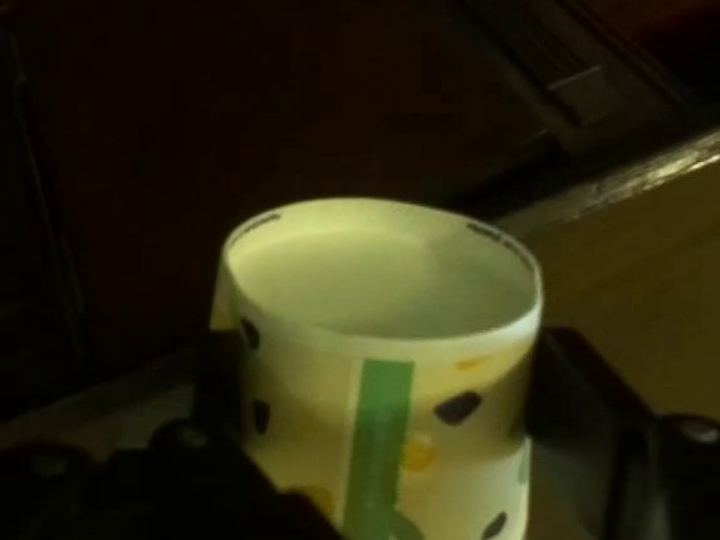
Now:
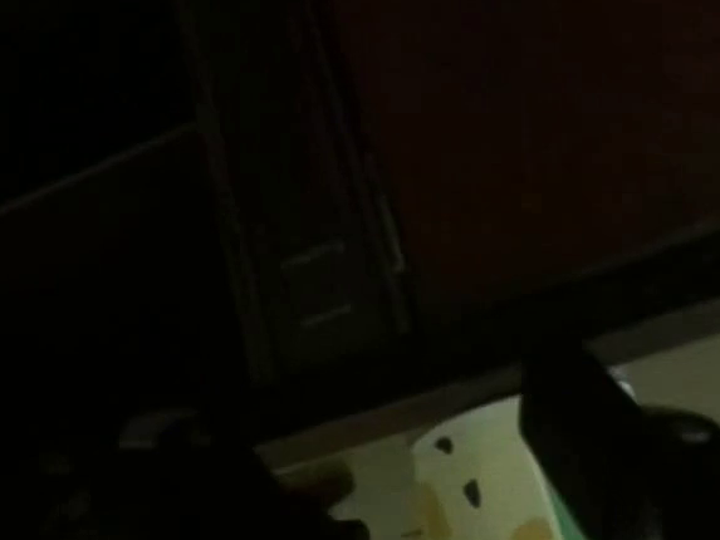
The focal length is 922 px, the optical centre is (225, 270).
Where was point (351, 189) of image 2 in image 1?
[58, 261]
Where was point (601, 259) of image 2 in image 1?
hidden
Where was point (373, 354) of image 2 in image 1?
[62, 373]
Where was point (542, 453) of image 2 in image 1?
on the gripper
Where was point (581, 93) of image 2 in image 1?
[238, 177]
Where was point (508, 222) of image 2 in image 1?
[181, 270]
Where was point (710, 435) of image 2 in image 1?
on the gripper
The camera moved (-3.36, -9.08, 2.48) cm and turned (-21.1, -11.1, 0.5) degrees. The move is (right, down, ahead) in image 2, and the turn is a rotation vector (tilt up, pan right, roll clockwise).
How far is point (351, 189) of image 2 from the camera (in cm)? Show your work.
Match in image 1: (58, 261)
Lens distortion: small
With the camera's turn undone = (58, 261) rotated by (21.1, 11.1, -0.5) degrees = (233, -93)
Disparity in y = -93 − 189 = -282 px
Pixels from centre = -93 − 270 = -363 px
Depth = (focal length × move down − pixels from centre × move ahead) / disparity = (922 × (-9.08) − (-363) × 2.48) / (-282) = (-8371.76 − (-900.24)) / (-282) = -7471.52 / (-282) = 26.5 cm
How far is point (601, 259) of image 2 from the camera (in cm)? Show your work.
Match in image 1: hidden, so can't triangulate
Depth by eye ≈ 22.5 cm
